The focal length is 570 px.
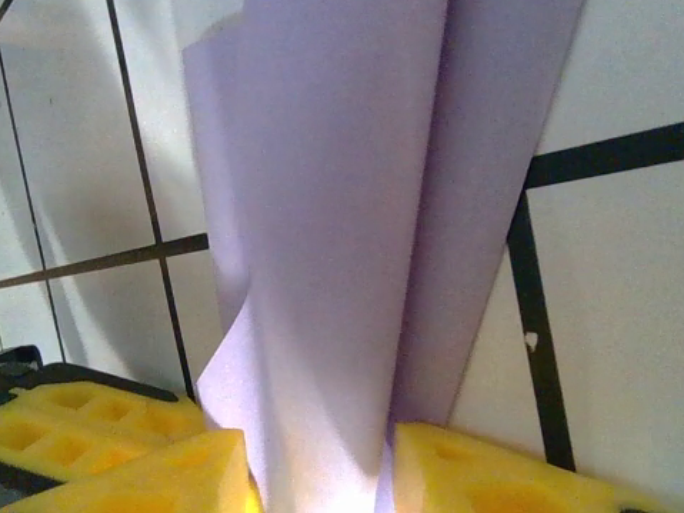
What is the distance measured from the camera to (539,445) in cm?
8.1

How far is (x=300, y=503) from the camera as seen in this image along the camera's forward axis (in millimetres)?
105

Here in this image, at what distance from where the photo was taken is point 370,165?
8.3cm

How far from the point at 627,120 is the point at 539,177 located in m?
0.012

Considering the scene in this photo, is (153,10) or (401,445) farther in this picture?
(153,10)

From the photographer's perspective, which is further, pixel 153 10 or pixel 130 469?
pixel 153 10

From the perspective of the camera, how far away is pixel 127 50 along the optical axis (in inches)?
5.53

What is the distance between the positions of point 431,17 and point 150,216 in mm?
98

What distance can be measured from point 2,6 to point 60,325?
0.122 m

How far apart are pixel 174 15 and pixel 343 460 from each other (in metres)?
0.100

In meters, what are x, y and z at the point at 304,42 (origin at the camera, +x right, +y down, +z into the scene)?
(-0.006, -0.033, 0.086)

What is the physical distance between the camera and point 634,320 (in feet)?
0.226

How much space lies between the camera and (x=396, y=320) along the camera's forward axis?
0.086 metres

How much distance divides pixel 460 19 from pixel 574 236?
3.3 cm

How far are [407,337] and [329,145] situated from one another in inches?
1.29

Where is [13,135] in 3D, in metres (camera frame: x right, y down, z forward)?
(-0.131, -0.049, 0.216)

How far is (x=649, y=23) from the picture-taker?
0.204 ft

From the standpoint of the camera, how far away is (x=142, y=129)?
14.2 centimetres

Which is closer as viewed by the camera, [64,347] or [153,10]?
[153,10]

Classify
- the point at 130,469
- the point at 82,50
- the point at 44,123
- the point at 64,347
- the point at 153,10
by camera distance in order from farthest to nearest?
the point at 64,347, the point at 44,123, the point at 82,50, the point at 153,10, the point at 130,469

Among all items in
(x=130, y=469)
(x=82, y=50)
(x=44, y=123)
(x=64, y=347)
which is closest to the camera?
(x=130, y=469)

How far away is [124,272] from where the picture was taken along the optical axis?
0.539 ft

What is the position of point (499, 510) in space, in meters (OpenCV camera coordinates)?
(0.020, 0.032, 0.073)
